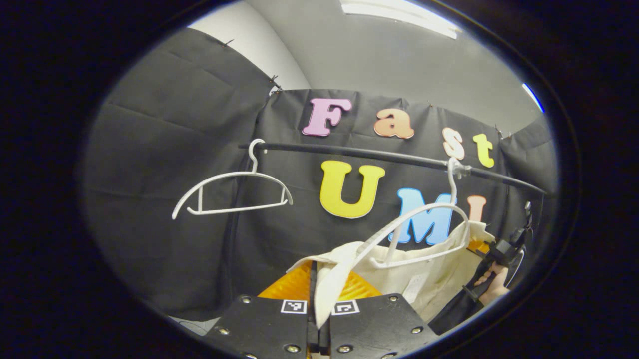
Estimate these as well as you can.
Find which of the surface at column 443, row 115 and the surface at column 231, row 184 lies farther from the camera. The surface at column 231, row 184.
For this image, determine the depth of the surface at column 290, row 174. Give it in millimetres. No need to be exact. 893 millimetres.
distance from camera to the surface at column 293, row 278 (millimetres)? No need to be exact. 106 millimetres.
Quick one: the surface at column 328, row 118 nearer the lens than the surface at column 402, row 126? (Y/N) N.
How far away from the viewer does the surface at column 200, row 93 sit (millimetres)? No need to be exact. 564 millimetres.
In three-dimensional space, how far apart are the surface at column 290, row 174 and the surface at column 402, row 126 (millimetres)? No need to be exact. 694 millimetres.
